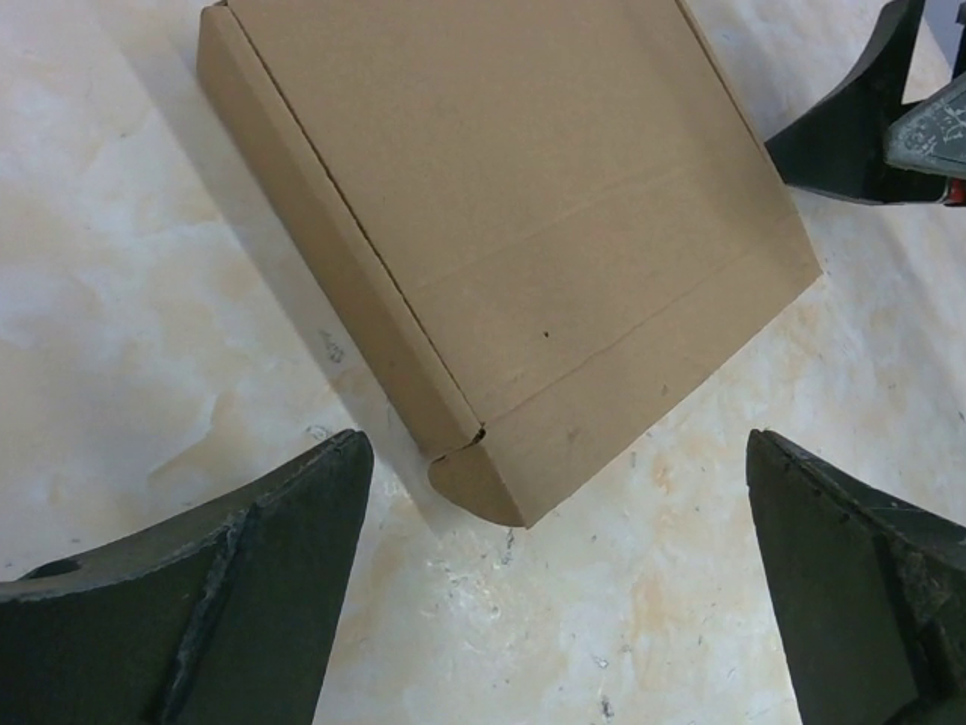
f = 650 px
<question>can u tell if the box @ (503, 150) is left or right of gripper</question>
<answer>left</answer>
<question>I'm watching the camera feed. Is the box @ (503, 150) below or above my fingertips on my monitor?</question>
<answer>above</answer>
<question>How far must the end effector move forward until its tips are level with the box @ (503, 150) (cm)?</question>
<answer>10.1</answer>
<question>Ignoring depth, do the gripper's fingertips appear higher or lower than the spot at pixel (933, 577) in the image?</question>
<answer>higher</answer>
